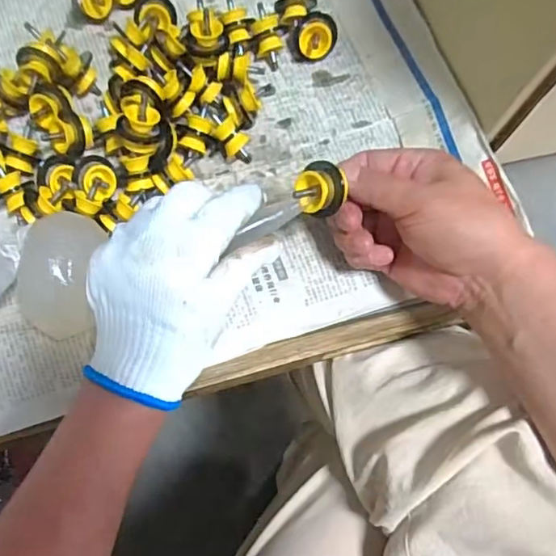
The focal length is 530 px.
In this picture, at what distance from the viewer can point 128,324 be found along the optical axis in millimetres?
314

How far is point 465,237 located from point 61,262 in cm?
24.9

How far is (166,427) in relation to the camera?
0.923 meters

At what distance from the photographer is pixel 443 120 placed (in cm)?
45.1

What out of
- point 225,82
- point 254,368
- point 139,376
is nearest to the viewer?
point 139,376

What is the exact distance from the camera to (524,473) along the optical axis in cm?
33.9

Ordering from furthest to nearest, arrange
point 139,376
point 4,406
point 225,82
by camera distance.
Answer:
point 225,82
point 4,406
point 139,376

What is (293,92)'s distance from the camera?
0.472 meters

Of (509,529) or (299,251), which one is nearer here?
(509,529)

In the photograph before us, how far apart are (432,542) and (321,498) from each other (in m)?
0.106

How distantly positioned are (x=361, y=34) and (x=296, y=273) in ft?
0.710

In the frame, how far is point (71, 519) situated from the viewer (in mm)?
277

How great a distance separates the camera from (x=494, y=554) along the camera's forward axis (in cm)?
33.1

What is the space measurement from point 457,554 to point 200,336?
0.736 ft

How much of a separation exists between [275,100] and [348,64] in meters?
0.071

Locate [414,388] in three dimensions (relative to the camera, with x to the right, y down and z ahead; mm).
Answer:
(99, 85, 404)

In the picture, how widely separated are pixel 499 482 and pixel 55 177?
0.367 meters

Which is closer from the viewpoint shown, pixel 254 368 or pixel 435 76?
pixel 254 368

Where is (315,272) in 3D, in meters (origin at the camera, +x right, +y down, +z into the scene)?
(0.025, 0.000, 0.413)

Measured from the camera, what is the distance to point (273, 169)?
0.441 m

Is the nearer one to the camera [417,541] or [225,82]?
[417,541]

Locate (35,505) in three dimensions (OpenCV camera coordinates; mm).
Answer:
(-142, 133, 280)

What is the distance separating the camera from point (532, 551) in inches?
12.67
